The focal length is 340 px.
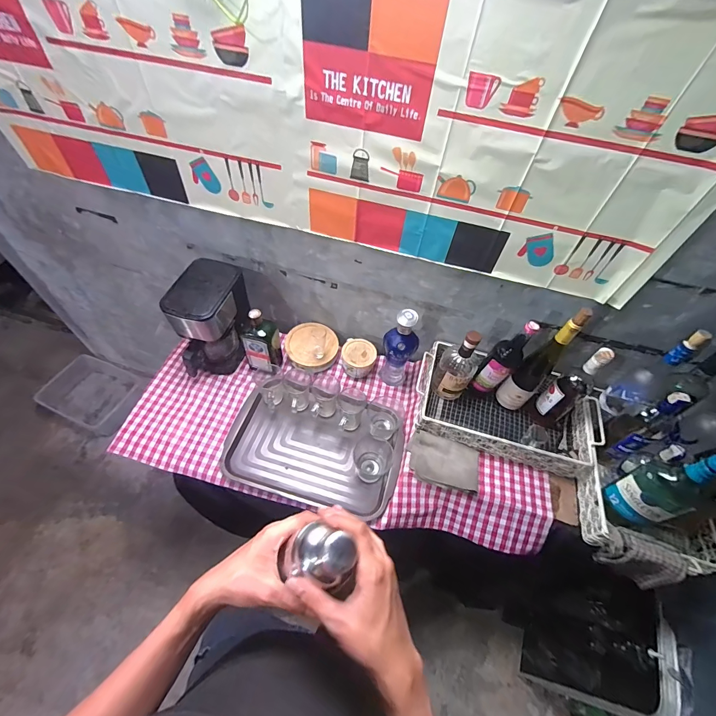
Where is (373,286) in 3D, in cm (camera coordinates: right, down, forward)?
(4.0, -18.4, 87.8)

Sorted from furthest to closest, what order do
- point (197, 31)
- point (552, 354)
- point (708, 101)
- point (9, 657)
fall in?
point (9, 657), point (552, 354), point (197, 31), point (708, 101)

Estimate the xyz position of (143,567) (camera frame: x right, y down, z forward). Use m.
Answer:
(-0.783, 0.765, 1.256)

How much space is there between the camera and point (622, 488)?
28.81 inches

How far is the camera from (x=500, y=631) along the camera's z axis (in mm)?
1206

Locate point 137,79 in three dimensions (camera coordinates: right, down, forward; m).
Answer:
(-0.406, -0.514, 0.633)

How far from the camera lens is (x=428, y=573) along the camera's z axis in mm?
1272

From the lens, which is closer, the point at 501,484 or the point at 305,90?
the point at 305,90

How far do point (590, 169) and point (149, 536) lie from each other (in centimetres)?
171.2

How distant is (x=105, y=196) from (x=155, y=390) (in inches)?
20.41

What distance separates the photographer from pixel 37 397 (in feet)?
4.903

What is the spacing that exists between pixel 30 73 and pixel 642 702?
1812mm

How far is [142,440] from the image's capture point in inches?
33.65

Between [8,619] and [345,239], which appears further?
[8,619]

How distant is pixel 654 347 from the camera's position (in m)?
0.780

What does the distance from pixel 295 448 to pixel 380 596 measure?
1.868ft

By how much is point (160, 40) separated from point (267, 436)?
0.804m

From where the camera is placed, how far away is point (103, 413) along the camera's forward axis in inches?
61.48

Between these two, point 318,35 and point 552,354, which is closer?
point 318,35

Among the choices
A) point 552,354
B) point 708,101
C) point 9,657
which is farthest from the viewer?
point 9,657

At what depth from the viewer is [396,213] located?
71.8 centimetres

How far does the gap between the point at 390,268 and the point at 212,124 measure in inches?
18.19

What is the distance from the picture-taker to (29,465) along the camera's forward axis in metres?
1.494
